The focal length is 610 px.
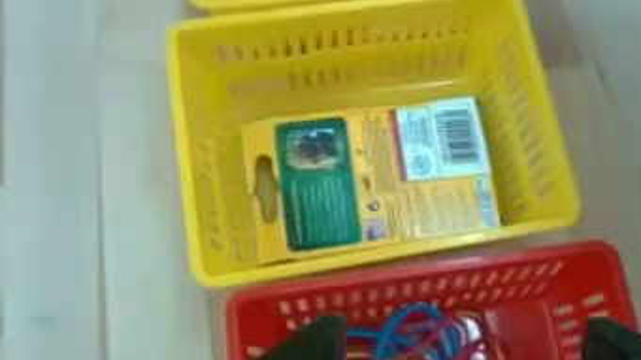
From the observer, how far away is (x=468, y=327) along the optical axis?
0.875 ft

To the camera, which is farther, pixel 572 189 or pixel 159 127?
pixel 159 127

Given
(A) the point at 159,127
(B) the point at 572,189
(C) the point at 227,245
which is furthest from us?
(A) the point at 159,127

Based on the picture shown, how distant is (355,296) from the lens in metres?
0.238

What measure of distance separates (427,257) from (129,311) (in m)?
0.136

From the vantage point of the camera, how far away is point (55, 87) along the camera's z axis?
32.4 centimetres

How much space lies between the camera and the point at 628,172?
29.7 cm

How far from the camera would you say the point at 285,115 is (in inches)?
11.97

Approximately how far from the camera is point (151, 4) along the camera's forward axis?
33.9 cm

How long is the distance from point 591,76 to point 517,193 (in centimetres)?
9.3

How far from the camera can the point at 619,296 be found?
21.9 cm

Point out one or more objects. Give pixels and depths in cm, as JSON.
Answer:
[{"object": "card box", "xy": [372, 176], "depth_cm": 28.5}]

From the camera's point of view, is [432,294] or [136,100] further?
[136,100]

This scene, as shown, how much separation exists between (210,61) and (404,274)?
127 millimetres

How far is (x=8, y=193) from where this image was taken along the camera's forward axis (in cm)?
30.5

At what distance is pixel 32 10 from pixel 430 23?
7.99 inches

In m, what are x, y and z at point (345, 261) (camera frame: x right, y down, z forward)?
(0.010, 0.030, 0.227)

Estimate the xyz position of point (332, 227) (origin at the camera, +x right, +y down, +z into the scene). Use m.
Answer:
(0.006, 0.022, 0.278)
